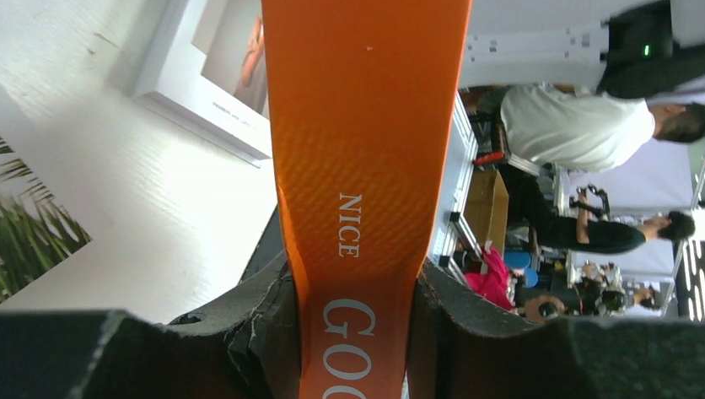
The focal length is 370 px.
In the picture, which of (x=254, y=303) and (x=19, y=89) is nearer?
(x=254, y=303)

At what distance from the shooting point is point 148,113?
12.74 inches

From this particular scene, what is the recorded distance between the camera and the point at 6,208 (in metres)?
0.217

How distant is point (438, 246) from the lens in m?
0.866

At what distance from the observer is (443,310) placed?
77 millimetres

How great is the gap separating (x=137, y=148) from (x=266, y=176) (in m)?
0.148

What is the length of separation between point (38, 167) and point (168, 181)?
113 mm

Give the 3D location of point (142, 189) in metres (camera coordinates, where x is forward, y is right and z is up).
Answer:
(0.319, -0.183, 0.009)

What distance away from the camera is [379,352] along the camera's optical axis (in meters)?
0.116

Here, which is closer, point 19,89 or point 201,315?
point 201,315

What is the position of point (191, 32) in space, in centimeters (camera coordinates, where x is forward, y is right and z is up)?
(31.5, -13.9, 14.3)

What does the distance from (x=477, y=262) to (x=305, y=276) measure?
1054mm

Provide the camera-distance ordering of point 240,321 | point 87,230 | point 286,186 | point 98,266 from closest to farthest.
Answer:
1. point 240,321
2. point 286,186
3. point 87,230
4. point 98,266

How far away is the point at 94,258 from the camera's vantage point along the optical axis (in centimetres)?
28.8

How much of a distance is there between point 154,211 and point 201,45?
15.2cm

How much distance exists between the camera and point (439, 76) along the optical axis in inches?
2.98

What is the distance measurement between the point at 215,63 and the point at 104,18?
3.43 inches

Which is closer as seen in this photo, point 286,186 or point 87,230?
point 286,186

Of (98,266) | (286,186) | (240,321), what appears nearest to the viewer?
(240,321)

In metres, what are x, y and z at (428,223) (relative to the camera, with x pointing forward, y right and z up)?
(0.093, 0.020, -0.006)

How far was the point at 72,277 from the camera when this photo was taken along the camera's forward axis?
0.276 metres

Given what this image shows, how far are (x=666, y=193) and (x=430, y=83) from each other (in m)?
3.812

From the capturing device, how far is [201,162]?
0.367 m
